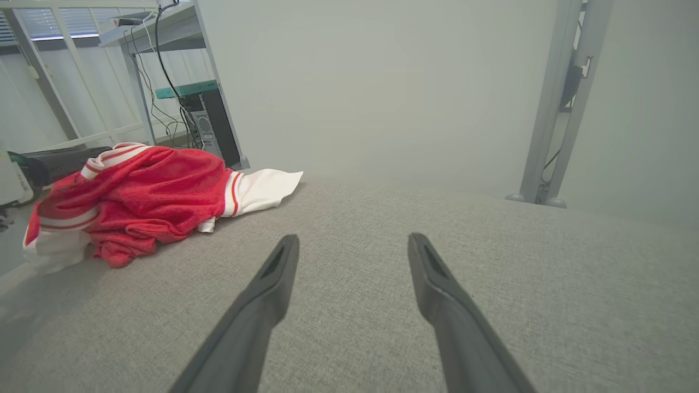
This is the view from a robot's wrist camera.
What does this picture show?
Two dark gripper fingers reach over a speckled grey surface, with a crumpled piece of fabric on the left and pale panels, a metal frame and a desk with cables behind.

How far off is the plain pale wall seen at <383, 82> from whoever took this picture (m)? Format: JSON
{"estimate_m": 0.616}

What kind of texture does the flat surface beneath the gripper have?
Finely speckled

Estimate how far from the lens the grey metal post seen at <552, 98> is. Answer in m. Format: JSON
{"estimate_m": 0.466}

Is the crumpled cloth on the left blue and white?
No, it's red and white.

